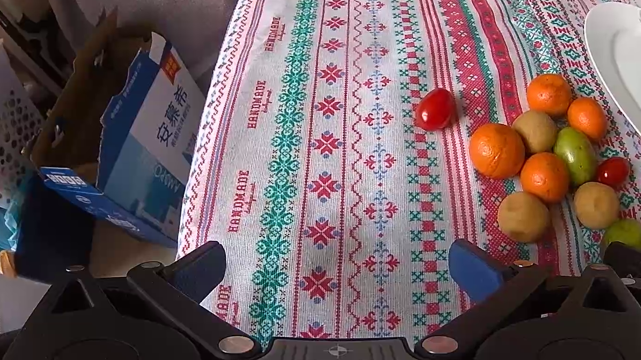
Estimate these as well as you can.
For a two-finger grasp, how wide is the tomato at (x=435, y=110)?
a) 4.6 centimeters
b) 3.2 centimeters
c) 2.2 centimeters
c
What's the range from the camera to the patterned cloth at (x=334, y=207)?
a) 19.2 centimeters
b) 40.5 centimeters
a
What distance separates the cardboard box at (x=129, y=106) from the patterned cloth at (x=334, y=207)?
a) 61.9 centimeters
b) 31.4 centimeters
b
